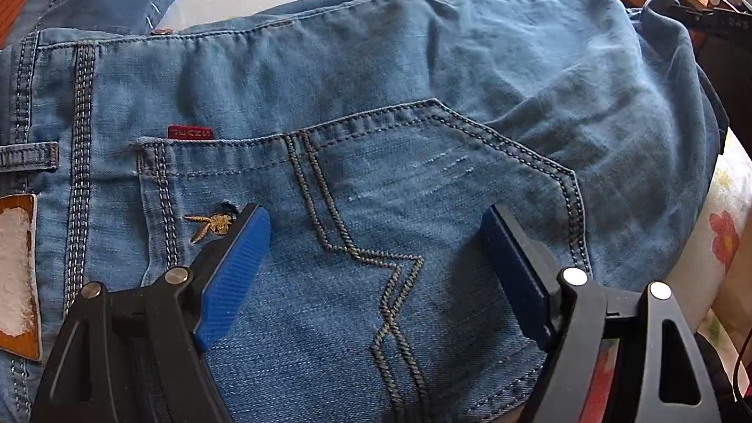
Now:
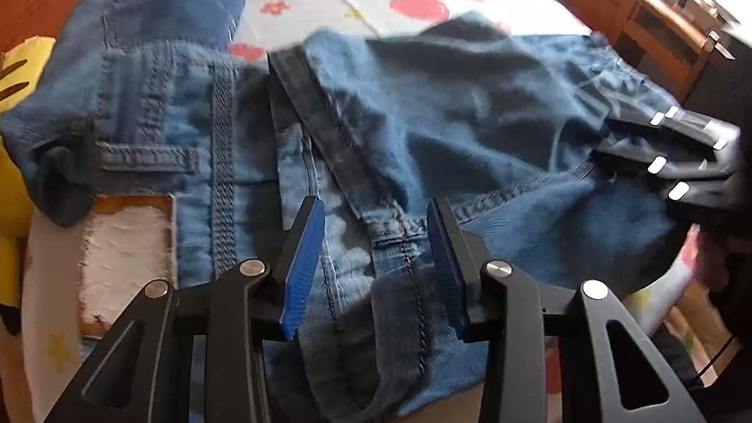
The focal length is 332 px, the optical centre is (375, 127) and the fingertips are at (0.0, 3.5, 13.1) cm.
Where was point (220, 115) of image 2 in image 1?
[81, 101]
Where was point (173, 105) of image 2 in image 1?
[39, 97]
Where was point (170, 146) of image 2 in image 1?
[35, 142]
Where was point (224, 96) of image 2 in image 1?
[86, 80]
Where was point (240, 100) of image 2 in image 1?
[104, 82]
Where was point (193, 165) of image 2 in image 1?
[54, 162]
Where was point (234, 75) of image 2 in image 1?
[99, 54]
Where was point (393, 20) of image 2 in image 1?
out of view
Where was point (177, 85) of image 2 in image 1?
[41, 75]
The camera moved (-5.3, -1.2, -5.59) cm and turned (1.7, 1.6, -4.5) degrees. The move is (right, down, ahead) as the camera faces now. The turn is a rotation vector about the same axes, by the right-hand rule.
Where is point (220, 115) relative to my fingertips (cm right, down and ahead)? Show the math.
Match in image 1: (81, 101)
Lens distortion: too large to triangulate
Depth: about 15.8 cm
Right of the camera: about -8.0 cm
Down from the camera: about -0.7 cm
Offset = (right, down, depth) - fingertips = (-8.0, -0.7, 15.8) - (0.0, 3.5, 13.1) = (-8.0, -4.2, 2.7) cm
Between the fingers? no
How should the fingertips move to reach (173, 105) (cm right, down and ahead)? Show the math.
Match in image 1: (39, 97)
Lens distortion: too large to triangulate
Depth: about 14.3 cm
Right of the camera: about -10.0 cm
Down from the camera: about -1.1 cm
Offset = (right, down, depth) - fingertips = (-10.0, -1.1, 14.3) - (0.0, 3.5, 13.1) = (-10.0, -4.6, 1.2) cm
Between the fingers? no
